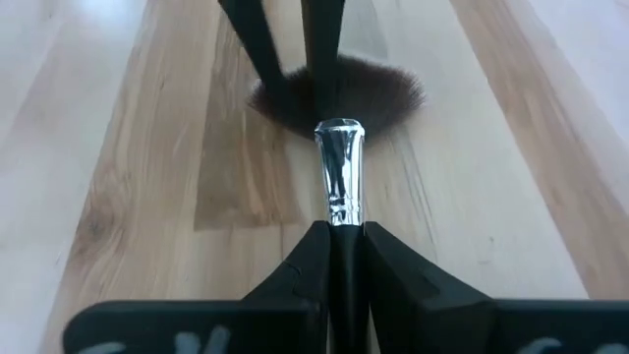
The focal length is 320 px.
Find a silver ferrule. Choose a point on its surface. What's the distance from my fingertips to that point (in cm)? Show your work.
Where the fingertips would meet: at (346, 232), depth ≈ 10.9 cm
Silver ferrule: at (339, 133), depth ≈ 11.6 cm
Ahead = object depth - fingertip depth = 11.6 - 10.9 = 0.7 cm
Right of the fingertips ≈ -0.2 cm
Down from the fingertips ≈ -3.5 cm
Distance = sqrt(ahead^2 + right^2 + down^2) = sqrt(0.7^2 + (-0.2)^2 + (-3.5)^2) = 3.6 cm
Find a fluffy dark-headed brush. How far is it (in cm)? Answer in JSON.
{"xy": [378, 97], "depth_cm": 13.8}
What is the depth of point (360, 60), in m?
0.153
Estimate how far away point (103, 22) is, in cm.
17.5
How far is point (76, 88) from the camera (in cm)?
15.0
